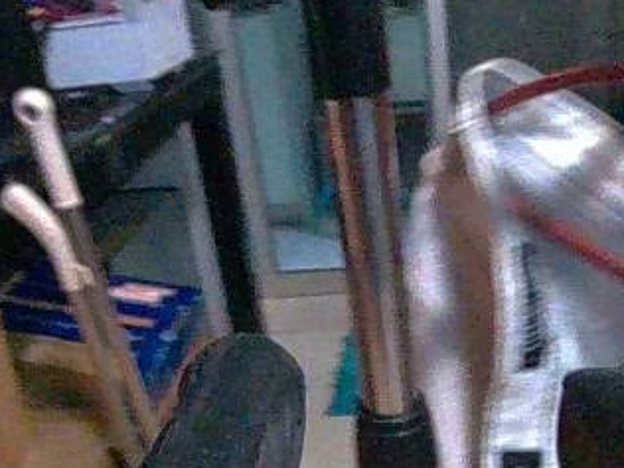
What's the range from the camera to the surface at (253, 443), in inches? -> 3.0 in
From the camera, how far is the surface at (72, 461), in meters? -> 0.869 m
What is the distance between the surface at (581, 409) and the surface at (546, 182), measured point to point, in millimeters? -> 278 mm
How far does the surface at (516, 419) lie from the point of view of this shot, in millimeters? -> 337 mm
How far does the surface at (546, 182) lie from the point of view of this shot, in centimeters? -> 35.9 cm
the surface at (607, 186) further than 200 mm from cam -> yes
